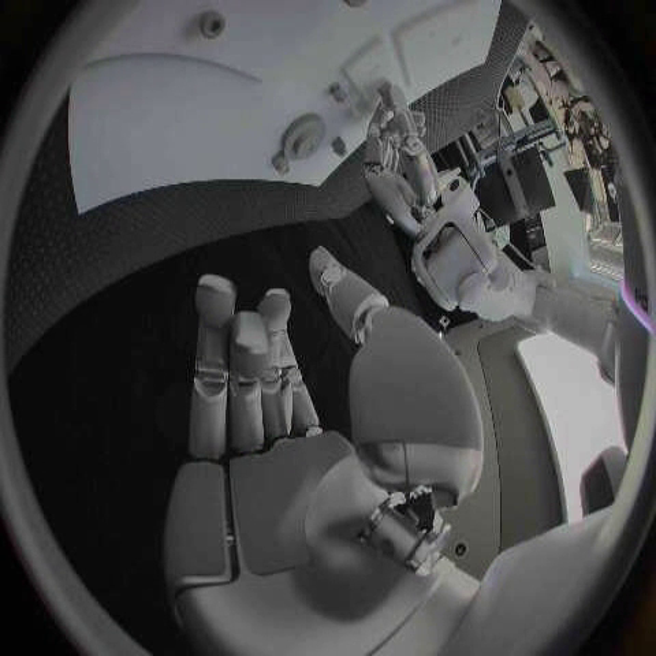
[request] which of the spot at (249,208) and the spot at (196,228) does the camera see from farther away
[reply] The more distant is the spot at (249,208).
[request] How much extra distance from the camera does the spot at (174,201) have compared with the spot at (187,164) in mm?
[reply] About 27 millimeters further away.
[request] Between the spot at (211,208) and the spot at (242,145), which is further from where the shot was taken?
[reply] The spot at (211,208) is the farther one.
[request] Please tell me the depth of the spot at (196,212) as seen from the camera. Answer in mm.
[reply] The camera is 194 millimeters from the spot at (196,212).
